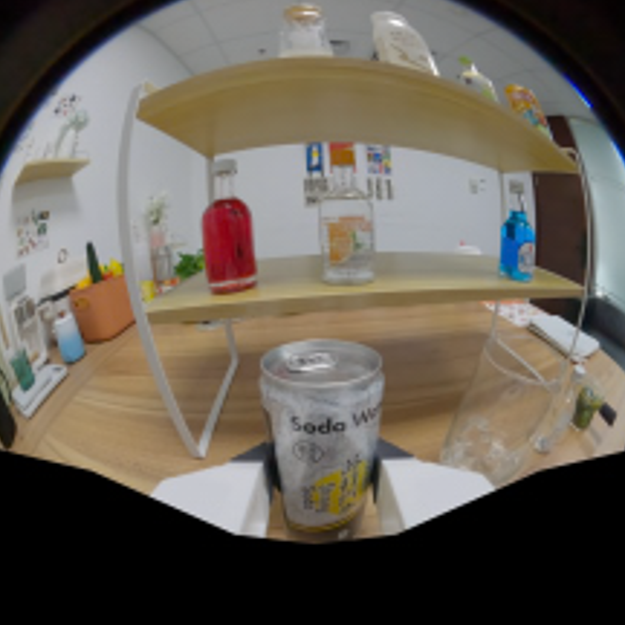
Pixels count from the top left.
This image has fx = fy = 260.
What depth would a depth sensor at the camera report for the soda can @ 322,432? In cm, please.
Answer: I'd estimate 8.0 cm.
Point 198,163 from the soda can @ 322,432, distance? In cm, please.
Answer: I get 219.7 cm.
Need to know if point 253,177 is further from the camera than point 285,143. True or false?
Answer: True
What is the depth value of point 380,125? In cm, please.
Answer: Around 21.2 cm.
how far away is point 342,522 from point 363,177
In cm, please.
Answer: It's about 204.6 cm.
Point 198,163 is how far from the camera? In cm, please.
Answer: 162.7 cm.
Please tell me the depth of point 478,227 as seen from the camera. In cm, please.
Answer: Roughly 188.2 cm from the viewpoint.
